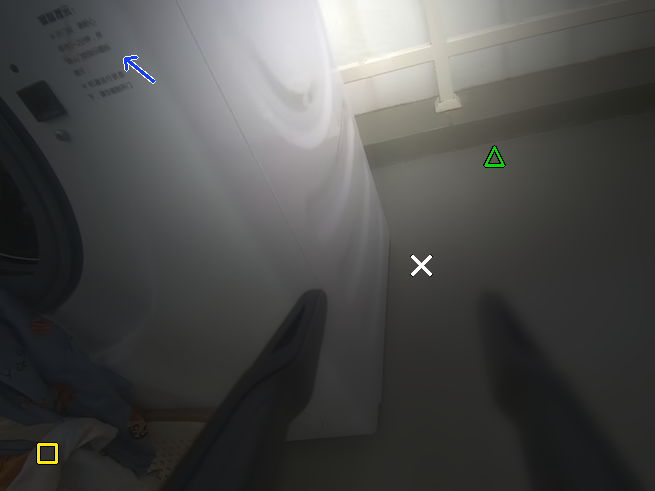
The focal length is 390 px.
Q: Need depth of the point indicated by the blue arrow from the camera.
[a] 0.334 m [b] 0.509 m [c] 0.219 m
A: c
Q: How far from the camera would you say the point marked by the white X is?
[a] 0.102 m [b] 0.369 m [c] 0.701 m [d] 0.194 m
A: c
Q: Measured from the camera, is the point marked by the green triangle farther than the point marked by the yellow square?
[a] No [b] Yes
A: b
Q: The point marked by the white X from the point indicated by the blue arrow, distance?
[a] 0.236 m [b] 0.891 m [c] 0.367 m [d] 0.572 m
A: d
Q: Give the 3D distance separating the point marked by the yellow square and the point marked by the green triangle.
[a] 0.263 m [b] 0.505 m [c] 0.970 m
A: c
